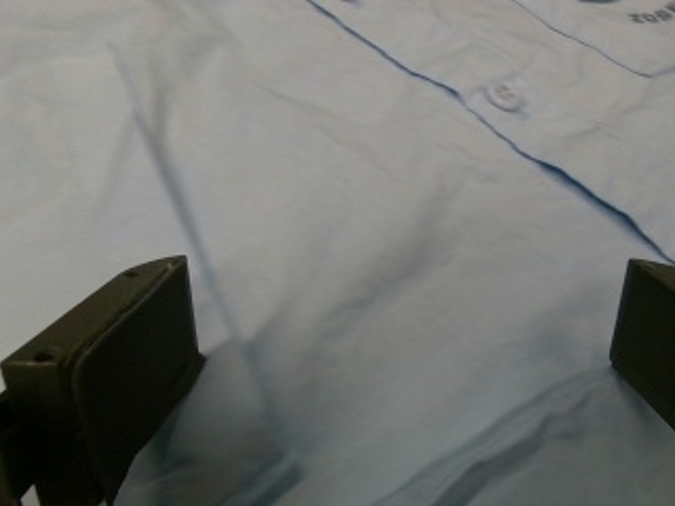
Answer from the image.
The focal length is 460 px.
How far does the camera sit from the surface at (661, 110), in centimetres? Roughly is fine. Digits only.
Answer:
13
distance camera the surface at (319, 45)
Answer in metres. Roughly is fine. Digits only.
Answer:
0.16
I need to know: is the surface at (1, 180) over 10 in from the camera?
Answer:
No
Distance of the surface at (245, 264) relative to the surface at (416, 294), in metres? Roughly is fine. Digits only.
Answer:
0.04
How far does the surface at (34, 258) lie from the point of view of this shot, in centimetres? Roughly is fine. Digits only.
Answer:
13
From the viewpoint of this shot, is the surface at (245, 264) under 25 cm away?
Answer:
Yes
